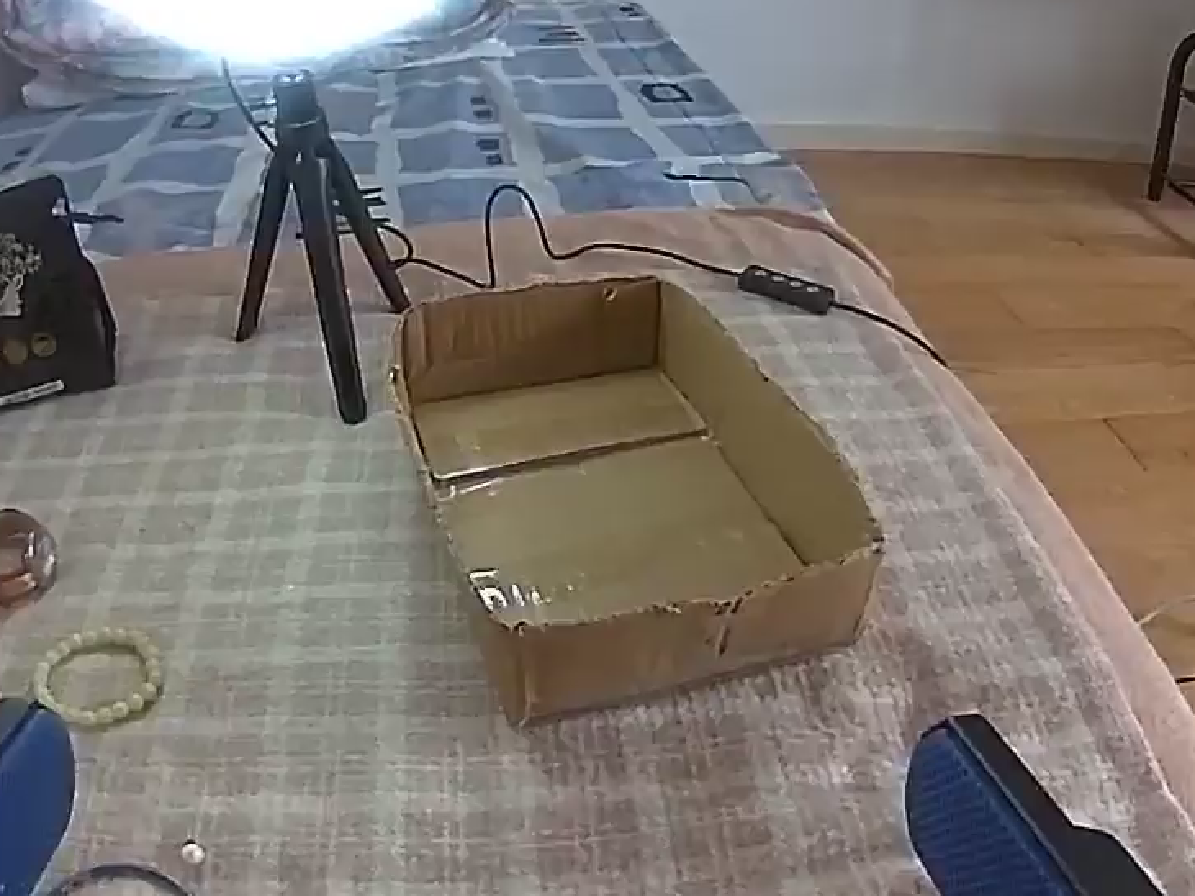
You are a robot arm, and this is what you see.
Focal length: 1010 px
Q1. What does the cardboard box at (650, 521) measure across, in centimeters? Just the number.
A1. 18.9

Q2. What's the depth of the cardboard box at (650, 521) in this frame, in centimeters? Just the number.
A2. 48.7

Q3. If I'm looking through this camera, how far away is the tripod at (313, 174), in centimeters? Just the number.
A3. 57.3

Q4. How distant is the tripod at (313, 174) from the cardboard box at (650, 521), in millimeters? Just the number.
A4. 278

